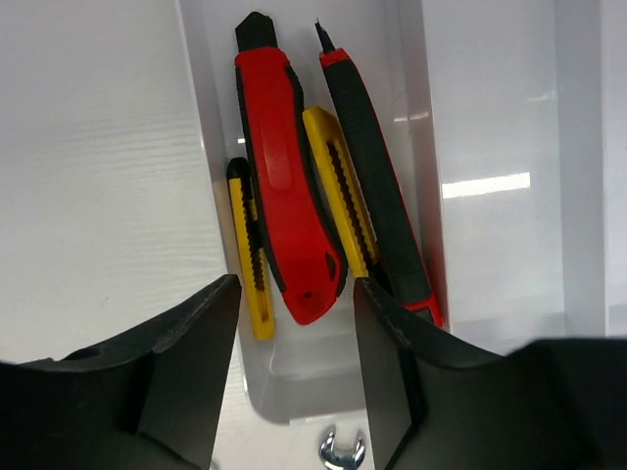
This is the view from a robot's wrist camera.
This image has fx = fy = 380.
distance from camera to the wrench @ 341,452	9 inches
distance camera to the larger yellow cutter @ 335,186	7 inches
further back: the spot at pixel 584,136 or the spot at pixel 127,382	the spot at pixel 584,136
direct distance the larger yellow cutter @ 335,186–the spot at pixel 584,136	5 inches
closer to viewer the spot at pixel 445,404 vs the red cutter @ 285,195	the spot at pixel 445,404
